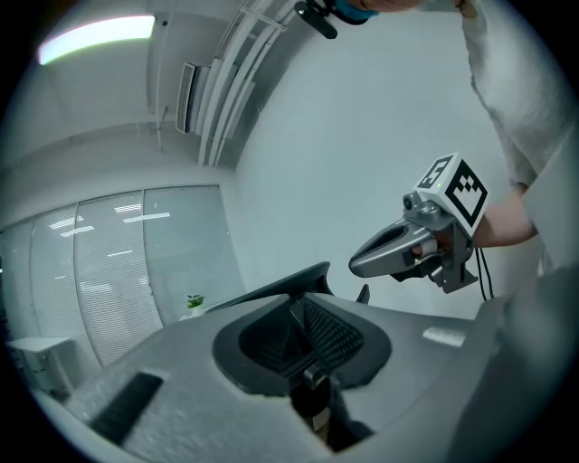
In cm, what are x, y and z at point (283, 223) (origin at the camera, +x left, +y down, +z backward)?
(7.0, -5.6, -124.8)

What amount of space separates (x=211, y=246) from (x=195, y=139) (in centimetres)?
195.3

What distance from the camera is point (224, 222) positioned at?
1860 millimetres

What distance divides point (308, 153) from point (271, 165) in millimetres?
483

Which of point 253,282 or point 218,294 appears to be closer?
point 218,294

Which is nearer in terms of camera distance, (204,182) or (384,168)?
(384,168)

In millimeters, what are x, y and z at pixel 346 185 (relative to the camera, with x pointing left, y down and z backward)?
(-319, -257, -743)

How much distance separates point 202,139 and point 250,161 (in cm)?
78.4

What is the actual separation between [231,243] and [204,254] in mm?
385

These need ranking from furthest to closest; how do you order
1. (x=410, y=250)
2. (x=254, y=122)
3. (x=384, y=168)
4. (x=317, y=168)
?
(x=254, y=122) > (x=317, y=168) > (x=384, y=168) > (x=410, y=250)

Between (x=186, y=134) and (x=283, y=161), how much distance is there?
2208mm

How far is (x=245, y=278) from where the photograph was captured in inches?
69.08

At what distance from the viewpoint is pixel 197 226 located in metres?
1.613

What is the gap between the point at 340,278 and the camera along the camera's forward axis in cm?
85.0

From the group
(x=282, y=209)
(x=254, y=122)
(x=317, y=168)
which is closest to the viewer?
(x=317, y=168)

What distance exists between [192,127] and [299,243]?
6.739 feet

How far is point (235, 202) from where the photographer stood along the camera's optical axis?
2033 mm

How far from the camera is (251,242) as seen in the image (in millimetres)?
1855

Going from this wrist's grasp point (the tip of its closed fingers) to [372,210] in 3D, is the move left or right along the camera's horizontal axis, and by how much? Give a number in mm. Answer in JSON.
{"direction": "right", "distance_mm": 413}

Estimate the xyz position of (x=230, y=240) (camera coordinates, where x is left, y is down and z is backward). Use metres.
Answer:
(0.861, 0.144, -1.830)

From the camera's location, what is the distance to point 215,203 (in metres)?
1.855

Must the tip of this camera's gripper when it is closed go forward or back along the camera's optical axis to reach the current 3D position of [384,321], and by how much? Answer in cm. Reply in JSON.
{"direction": "back", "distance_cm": 5.4}

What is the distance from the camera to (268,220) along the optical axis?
1446 mm

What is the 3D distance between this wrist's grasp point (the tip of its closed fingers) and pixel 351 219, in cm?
73.2

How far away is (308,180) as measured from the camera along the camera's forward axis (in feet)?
3.123

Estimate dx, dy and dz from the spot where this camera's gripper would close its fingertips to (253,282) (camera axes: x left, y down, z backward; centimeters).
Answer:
(52.9, 68.2, -168.6)

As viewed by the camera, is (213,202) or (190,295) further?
(213,202)
